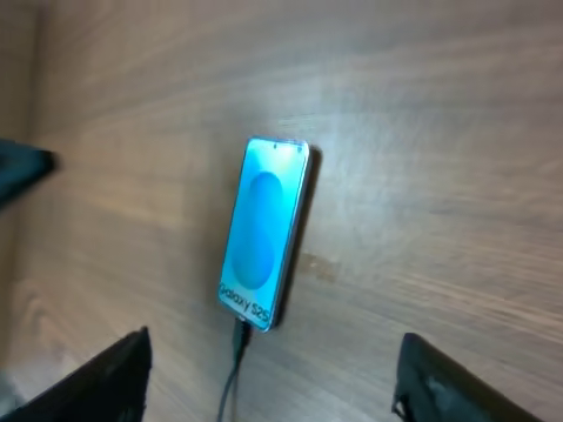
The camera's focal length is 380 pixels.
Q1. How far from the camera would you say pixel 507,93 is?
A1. approximately 198 mm

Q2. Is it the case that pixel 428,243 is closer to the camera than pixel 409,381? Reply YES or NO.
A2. NO

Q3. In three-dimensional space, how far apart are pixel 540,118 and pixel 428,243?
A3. approximately 84 mm

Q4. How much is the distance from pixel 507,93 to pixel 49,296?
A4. approximately 702 mm

